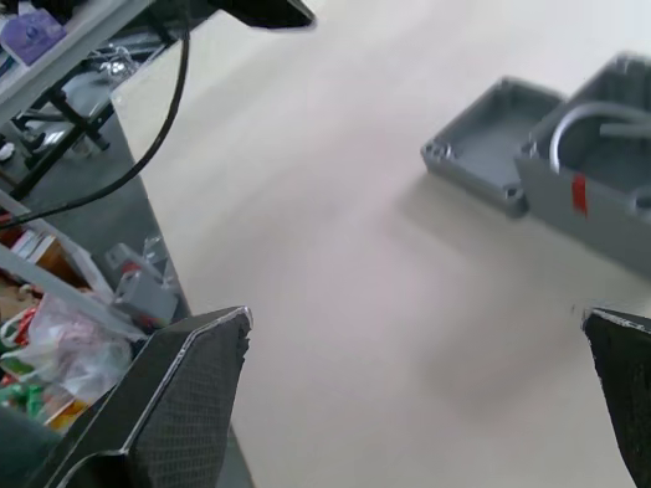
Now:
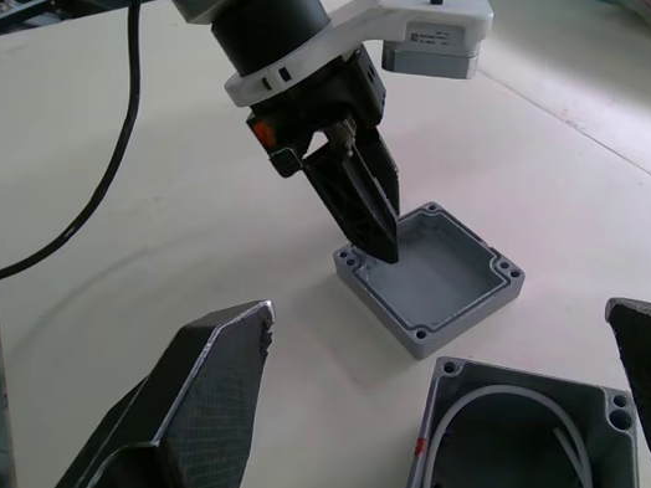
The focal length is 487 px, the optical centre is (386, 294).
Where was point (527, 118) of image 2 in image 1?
out of view
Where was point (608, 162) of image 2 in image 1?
out of view
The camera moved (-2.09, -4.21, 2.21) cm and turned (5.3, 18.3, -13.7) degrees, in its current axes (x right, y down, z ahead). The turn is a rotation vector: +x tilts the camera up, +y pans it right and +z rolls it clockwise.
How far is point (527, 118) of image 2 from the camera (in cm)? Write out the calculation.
Match in image 1: out of view, so can't triangulate
Depth ≈ 37.4 cm
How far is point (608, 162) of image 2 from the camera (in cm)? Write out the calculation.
Match in image 1: out of view, so can't triangulate
Depth ≈ 33.6 cm
